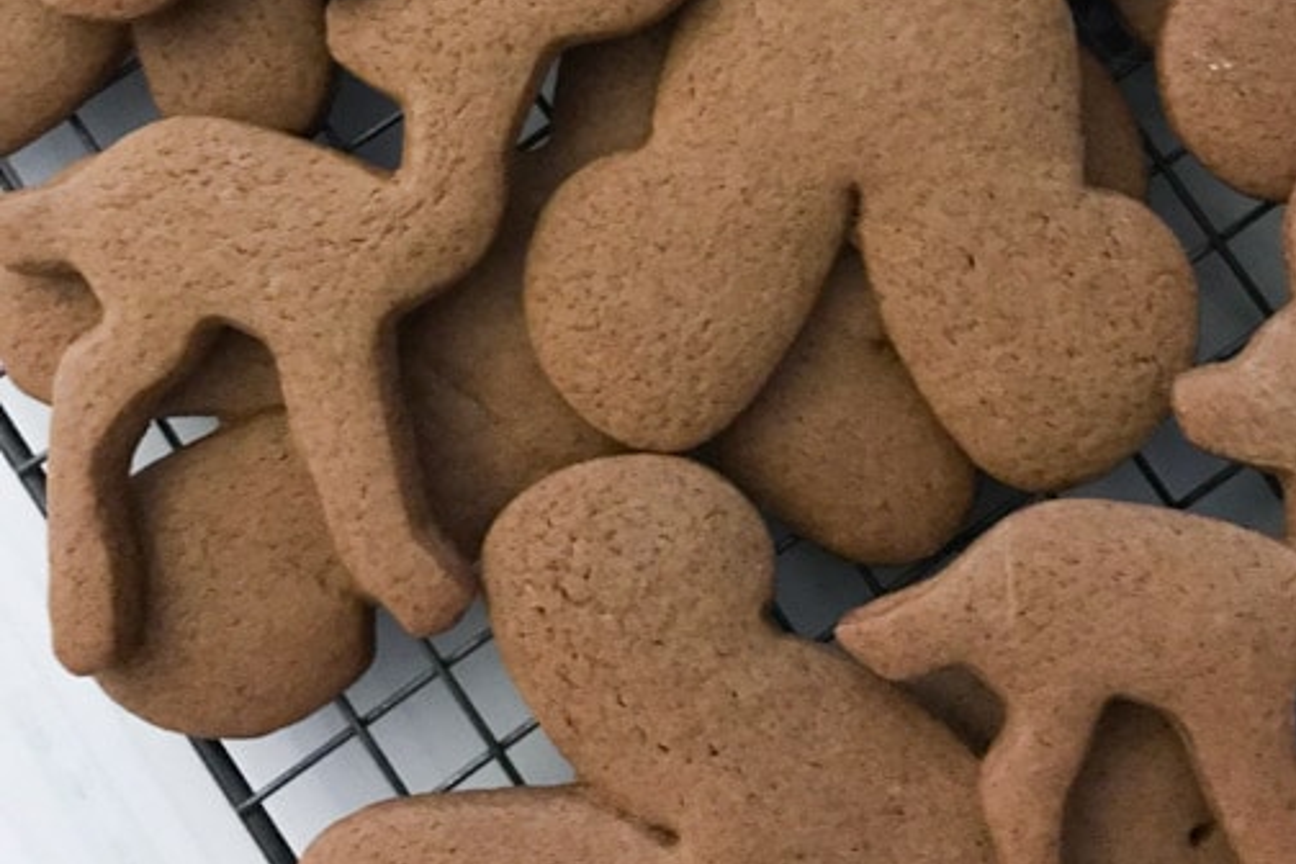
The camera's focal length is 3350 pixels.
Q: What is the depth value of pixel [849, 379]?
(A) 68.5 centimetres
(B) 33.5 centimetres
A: B
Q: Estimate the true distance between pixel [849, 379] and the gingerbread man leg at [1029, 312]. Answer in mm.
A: 21 millimetres
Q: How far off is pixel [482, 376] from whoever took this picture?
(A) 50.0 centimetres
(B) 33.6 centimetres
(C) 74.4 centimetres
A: B
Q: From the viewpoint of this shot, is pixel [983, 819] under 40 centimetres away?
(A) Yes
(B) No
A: A
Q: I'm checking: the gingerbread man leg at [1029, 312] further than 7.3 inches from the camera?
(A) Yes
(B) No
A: A
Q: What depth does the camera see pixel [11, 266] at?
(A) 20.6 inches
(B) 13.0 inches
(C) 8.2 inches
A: B
